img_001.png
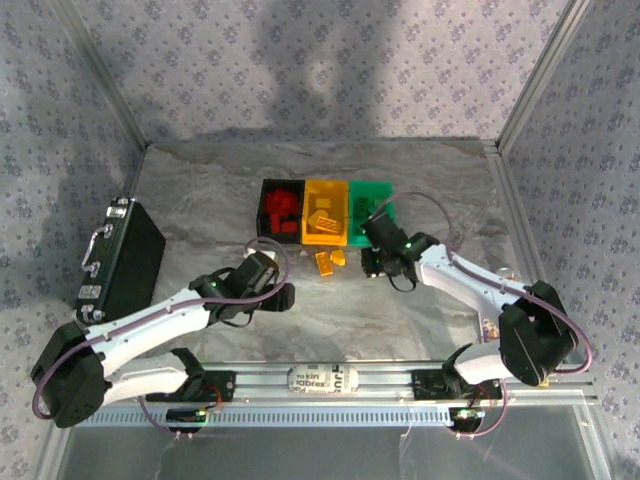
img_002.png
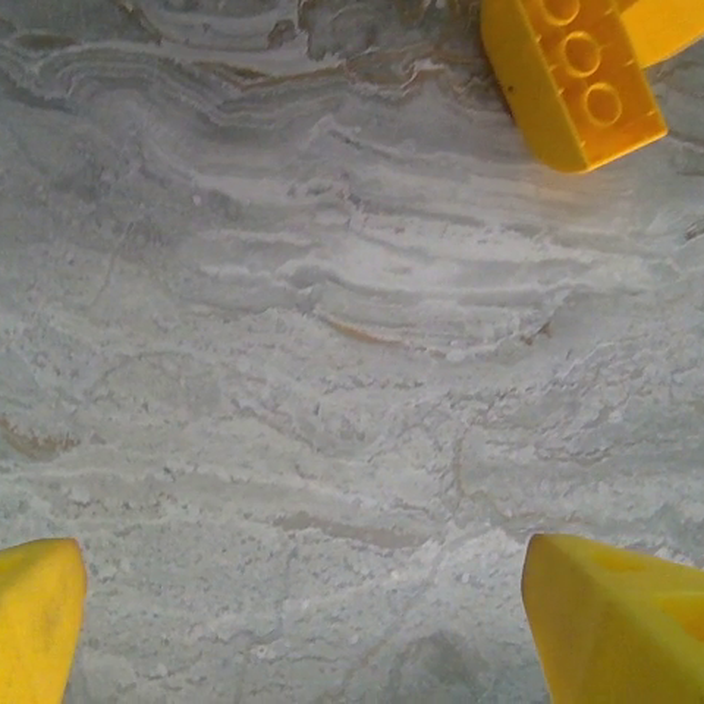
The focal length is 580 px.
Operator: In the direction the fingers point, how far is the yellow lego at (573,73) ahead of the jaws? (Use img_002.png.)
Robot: 117mm
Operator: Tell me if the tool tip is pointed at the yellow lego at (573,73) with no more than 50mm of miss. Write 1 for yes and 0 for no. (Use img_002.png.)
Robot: 0
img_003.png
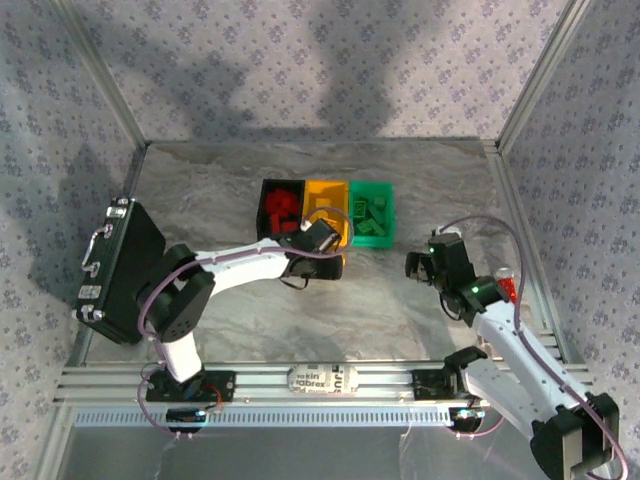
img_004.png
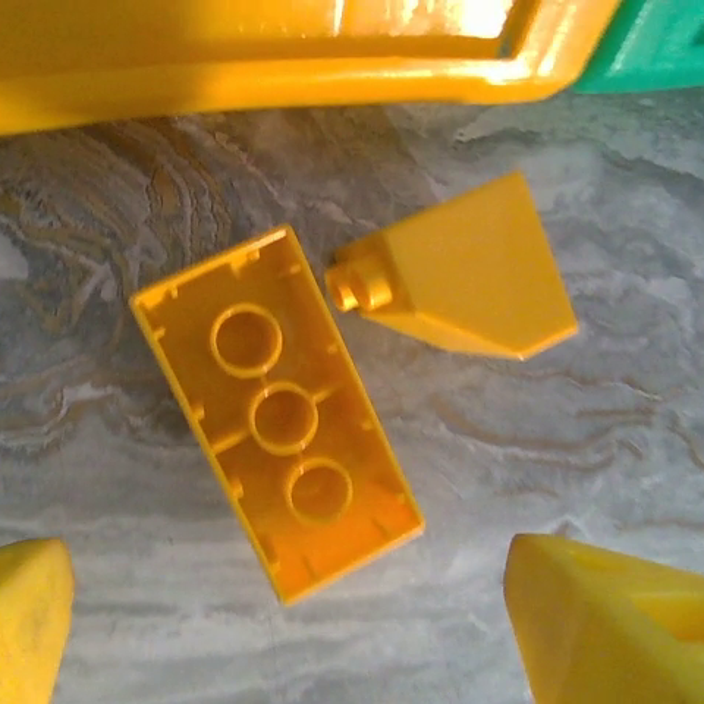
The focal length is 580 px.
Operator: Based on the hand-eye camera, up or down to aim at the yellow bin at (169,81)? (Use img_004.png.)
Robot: up
